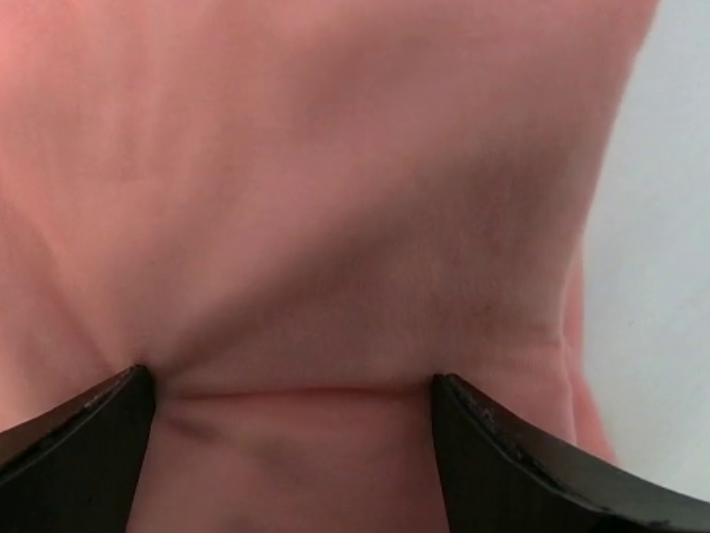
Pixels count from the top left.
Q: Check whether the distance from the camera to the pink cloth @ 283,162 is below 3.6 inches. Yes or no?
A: No
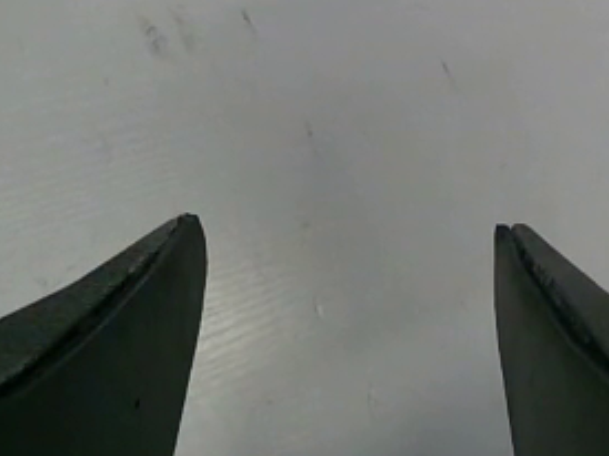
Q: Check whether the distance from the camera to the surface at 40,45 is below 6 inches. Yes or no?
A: No
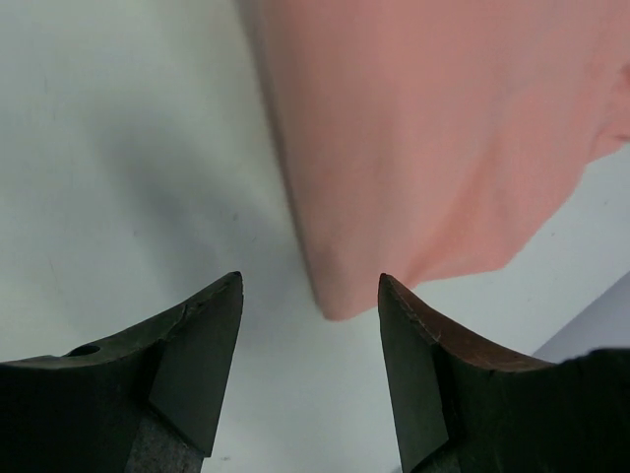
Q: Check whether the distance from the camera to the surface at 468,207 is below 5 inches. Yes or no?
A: No
